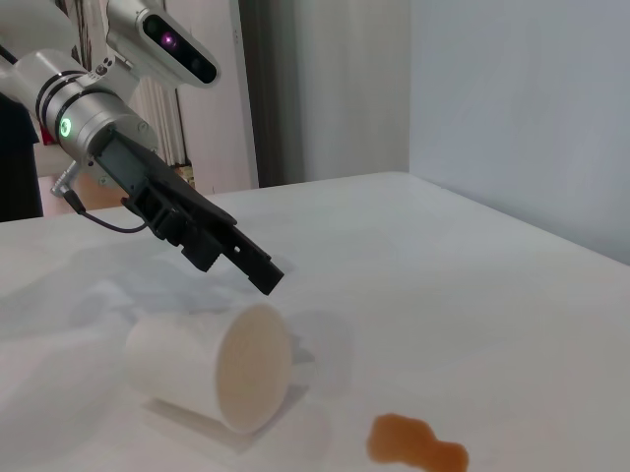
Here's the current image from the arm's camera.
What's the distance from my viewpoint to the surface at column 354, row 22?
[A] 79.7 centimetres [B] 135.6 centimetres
B
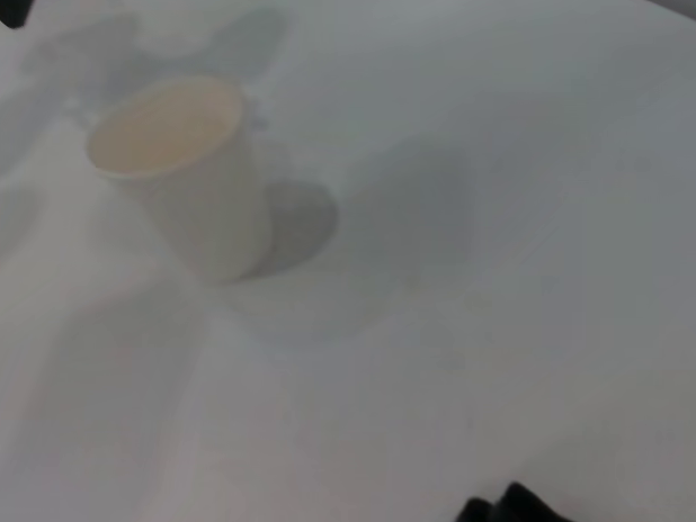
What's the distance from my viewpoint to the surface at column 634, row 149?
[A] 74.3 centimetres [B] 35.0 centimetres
B
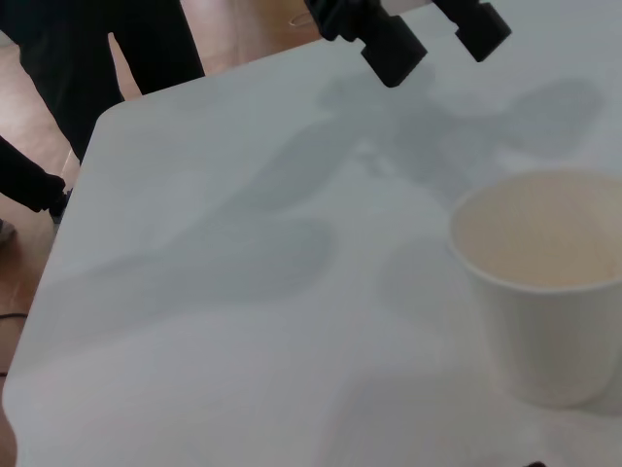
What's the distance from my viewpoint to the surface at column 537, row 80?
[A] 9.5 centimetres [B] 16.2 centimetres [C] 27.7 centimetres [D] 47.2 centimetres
D
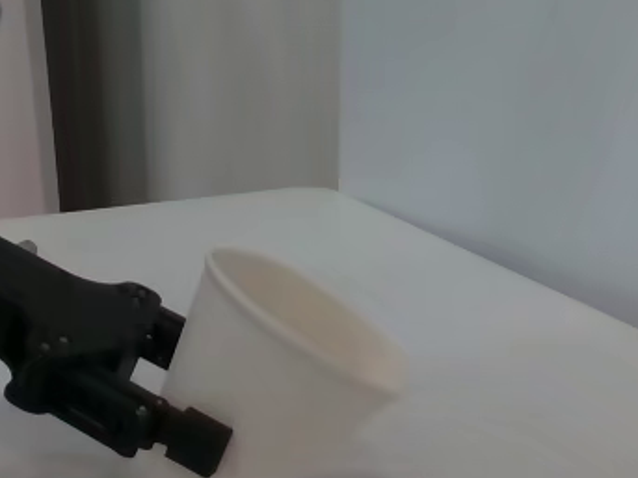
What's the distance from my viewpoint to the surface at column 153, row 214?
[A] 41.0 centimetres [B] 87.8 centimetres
B
